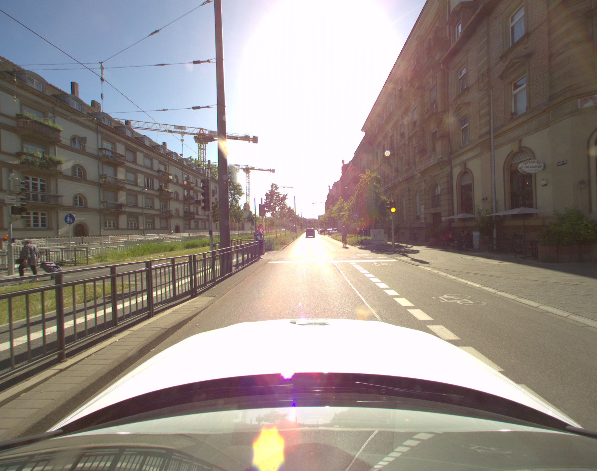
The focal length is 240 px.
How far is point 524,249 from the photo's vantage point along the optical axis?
368 inches

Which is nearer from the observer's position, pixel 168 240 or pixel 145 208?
pixel 168 240

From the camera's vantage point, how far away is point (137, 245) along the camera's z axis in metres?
18.4

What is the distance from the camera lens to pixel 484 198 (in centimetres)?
1324

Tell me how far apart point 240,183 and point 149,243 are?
5814 centimetres

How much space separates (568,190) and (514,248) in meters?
3.70

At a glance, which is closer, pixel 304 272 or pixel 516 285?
pixel 516 285

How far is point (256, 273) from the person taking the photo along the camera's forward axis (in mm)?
8319

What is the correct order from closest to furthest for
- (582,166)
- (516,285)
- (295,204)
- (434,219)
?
(516,285)
(582,166)
(434,219)
(295,204)

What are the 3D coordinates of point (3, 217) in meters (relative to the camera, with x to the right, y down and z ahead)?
(-24.26, -1.48, 20.39)

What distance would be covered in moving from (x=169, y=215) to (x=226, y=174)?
40737mm

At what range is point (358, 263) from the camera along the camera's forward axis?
10.3 meters

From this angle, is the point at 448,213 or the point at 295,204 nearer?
the point at 448,213

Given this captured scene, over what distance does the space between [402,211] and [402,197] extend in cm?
156

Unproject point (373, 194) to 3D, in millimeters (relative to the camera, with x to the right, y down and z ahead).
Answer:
(7439, -4056, 23124)

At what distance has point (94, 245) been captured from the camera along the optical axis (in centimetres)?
1592

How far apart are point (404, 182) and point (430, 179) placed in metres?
5.21

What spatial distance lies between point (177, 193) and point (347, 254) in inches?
1651

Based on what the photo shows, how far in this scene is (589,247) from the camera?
28.0 feet

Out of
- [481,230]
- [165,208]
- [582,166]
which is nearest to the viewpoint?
[582,166]

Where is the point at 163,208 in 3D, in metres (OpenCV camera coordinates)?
(-23.42, -4.75, 41.86)

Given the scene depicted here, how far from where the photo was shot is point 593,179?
8462 mm

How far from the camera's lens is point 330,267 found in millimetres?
9303
